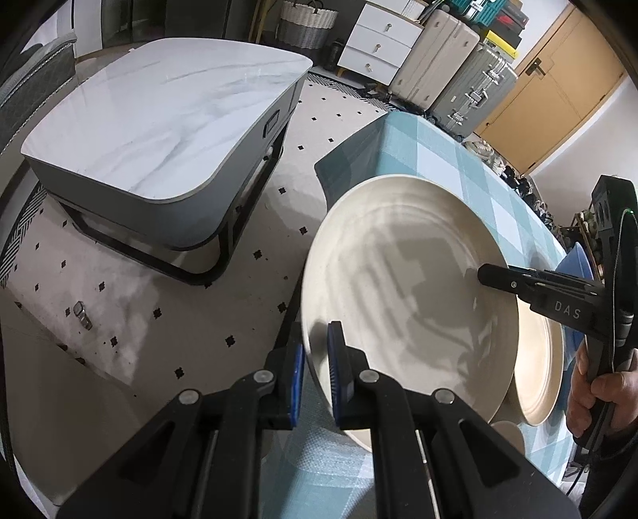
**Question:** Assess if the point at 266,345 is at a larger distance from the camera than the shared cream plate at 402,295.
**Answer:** yes

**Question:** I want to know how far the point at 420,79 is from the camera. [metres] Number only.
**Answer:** 1.041

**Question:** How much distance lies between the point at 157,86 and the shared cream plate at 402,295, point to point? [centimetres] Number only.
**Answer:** 55.4

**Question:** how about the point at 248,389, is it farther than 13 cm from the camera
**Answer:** no

